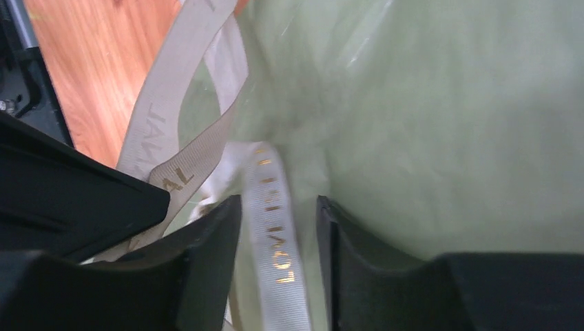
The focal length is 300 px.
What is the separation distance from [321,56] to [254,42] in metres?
0.04

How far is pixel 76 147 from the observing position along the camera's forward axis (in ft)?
0.91

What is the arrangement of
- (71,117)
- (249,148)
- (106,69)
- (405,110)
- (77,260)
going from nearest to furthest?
(77,260) → (405,110) → (249,148) → (106,69) → (71,117)

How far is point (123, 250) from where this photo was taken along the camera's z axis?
104 mm

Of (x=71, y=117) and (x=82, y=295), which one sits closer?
(x=82, y=295)

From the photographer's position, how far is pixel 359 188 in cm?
15.9

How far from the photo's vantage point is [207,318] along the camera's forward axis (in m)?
0.09

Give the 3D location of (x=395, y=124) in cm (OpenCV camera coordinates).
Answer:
(5.4, -2.0, 14.9)

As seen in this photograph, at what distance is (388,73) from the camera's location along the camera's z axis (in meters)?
0.15

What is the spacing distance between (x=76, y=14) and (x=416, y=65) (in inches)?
10.95

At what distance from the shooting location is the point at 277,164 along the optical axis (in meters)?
0.17

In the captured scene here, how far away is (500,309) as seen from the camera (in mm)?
30

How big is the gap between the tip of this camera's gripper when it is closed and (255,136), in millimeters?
49

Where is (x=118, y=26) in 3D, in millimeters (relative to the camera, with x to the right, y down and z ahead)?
(-134, -108, 231)

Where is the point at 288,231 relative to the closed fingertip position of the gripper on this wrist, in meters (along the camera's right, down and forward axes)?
(0.005, 0.019, 0.019)

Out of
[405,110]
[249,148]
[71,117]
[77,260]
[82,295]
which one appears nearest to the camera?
[82,295]

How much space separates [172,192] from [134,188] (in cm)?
1.8

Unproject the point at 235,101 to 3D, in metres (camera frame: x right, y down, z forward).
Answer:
(-0.033, -0.038, 0.181)

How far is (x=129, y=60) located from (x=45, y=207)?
0.595ft

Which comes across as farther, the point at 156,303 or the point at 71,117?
the point at 71,117

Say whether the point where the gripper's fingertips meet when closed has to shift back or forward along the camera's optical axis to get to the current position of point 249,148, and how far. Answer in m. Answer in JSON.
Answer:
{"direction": "forward", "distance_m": 0.028}

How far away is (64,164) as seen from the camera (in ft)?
0.31

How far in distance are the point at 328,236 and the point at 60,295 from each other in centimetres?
7.6

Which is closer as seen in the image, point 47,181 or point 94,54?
point 47,181

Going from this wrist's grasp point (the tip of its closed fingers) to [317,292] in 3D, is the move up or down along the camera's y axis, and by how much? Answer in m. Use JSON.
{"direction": "down", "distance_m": 0.051}

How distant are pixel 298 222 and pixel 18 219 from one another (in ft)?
0.39

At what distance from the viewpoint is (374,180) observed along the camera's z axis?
6.11 inches
